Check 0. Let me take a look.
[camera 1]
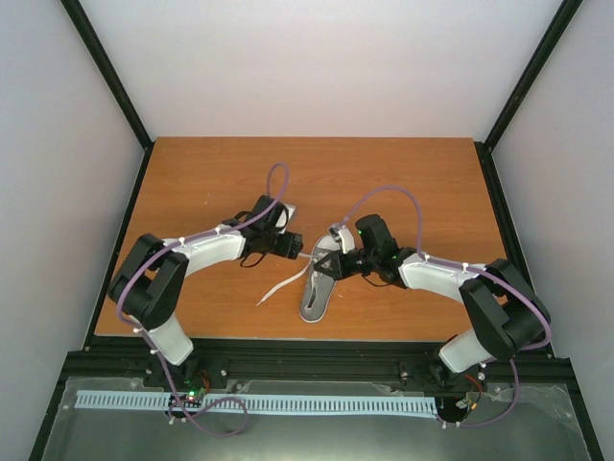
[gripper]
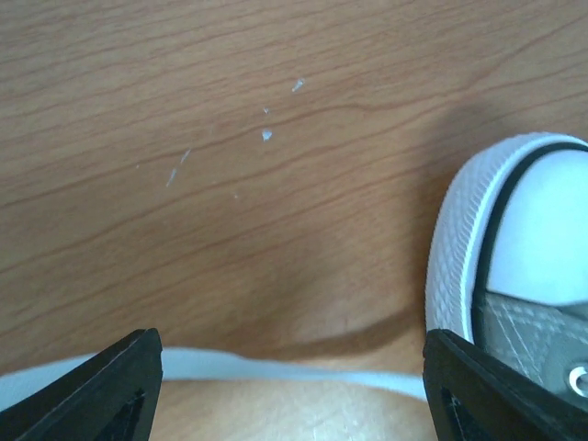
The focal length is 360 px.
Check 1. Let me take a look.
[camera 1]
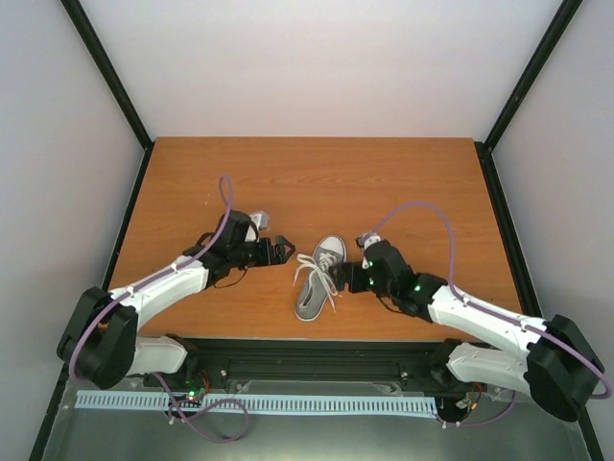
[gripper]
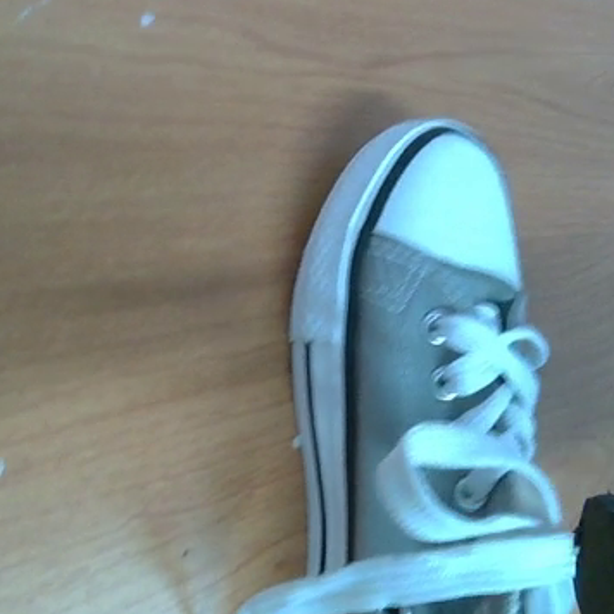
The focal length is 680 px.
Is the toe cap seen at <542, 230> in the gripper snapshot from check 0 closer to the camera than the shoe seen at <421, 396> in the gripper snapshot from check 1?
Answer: Yep
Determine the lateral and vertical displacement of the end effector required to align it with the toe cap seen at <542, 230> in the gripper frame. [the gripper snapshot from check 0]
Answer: Right by 3.1 in, up by 0.8 in
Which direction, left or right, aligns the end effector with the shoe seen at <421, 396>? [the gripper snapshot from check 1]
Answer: Right
